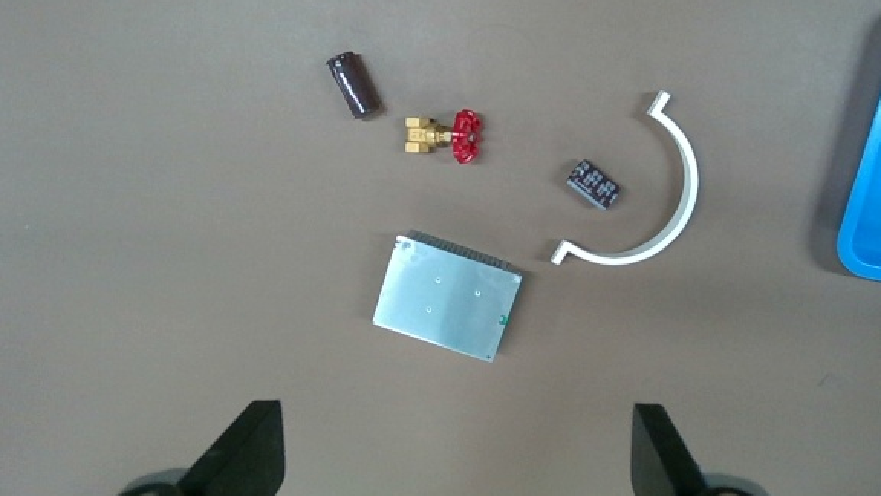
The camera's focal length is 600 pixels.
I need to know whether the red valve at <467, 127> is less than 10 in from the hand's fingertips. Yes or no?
no
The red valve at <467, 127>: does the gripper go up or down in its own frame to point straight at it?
up
